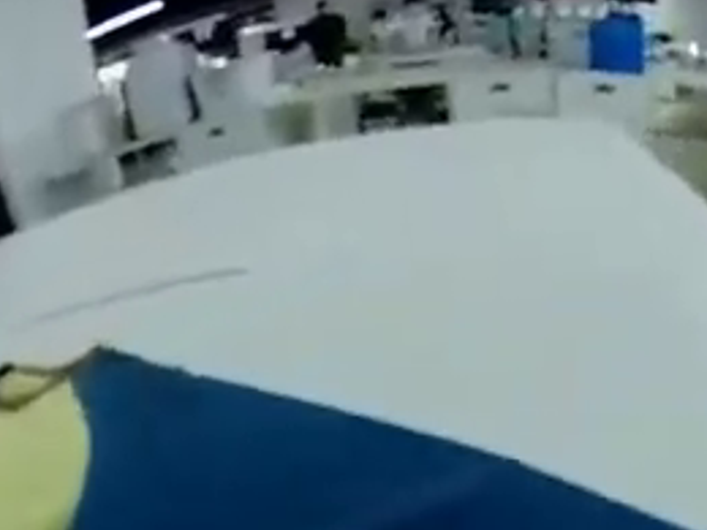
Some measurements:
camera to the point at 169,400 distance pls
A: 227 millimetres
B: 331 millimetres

B

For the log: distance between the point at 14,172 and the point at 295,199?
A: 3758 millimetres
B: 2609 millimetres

B

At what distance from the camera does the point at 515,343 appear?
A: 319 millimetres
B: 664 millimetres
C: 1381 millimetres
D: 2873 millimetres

A

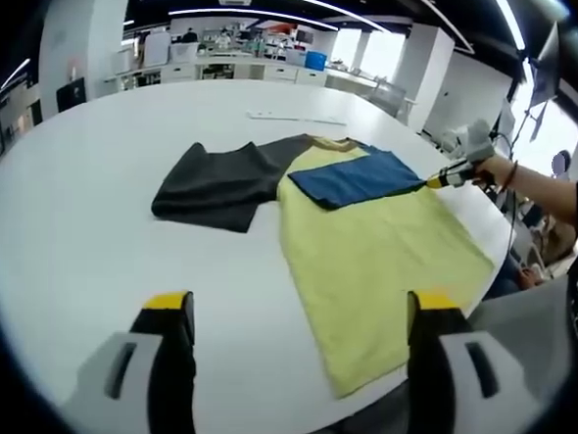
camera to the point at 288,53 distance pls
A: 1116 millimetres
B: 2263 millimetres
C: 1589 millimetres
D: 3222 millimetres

B

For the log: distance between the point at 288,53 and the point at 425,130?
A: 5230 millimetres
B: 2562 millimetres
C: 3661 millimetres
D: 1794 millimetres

C

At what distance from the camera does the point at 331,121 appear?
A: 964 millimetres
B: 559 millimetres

B

